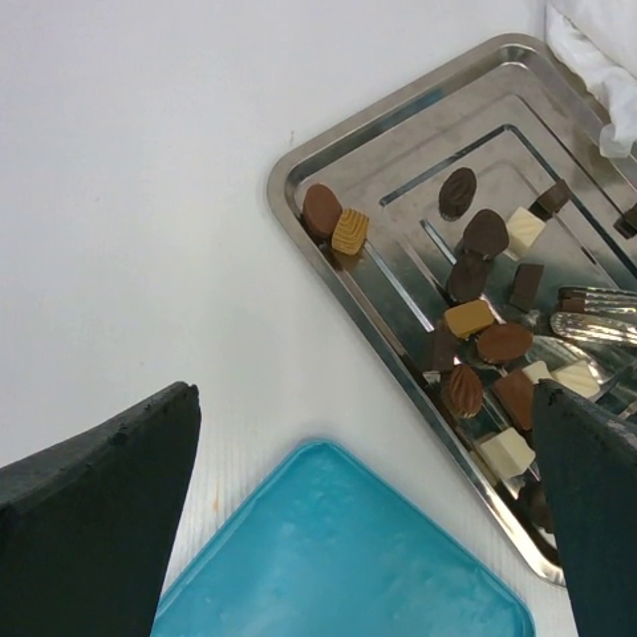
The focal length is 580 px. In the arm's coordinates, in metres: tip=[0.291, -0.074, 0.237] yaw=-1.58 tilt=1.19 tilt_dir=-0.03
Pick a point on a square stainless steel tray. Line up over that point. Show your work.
Square stainless steel tray: at (496, 116)
Going straight down, the gripper lands at: (343, 456)
Offset right in the image: about 0.115 m
Offset up in the image: about 0.255 m
Image right, in the arm's axes = (cos(yaw), sin(yaw)) = (cos(-1.58), sin(-1.58)) = (-0.009, -1.000)
Image up, in the arm's axes = (-sin(yaw), cos(yaw)) = (1.000, -0.009)
Move = offset right * image right + offset up * image up = 0.115 * (-0.009, -1.000) + 0.255 * (1.000, -0.009) = (0.254, -0.117) m
Target = tip + move = (0.291, -0.074) + (0.254, -0.117) = (0.545, -0.191) m
Length of the move = sqrt(0.254^2 + (-0.117)^2) = 0.280 m
Already lined up (within 0.02 m)? 0.280 >= 0.02, so no
